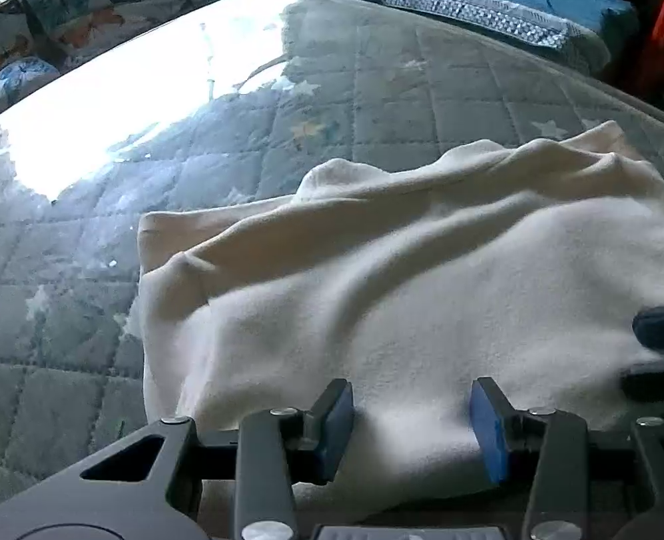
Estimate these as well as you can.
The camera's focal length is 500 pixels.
Operator: How far are the mattress located at (277, 83) and the cream garment located at (410, 283) from each other?
Robot: roughly 9.6 in
Operator: Are the camera and the spot at (470, 404) separated by more than 10 in? Yes or no?
Robot: no
Operator: Can you tell if the spot at (69, 57) is more than 100 in away from the camera? Yes or no?
Robot: no
Operator: Distance of the mattress located at (277, 83) from the lens?
Robot: roughly 14.5 in
Operator: How much distance lies between the spot at (470, 404) and the spot at (69, 57), point to point?
Robot: roughly 66.9 in
Operator: the depth at the cream garment located at (410, 283)?
Robot: roughly 7.5 in
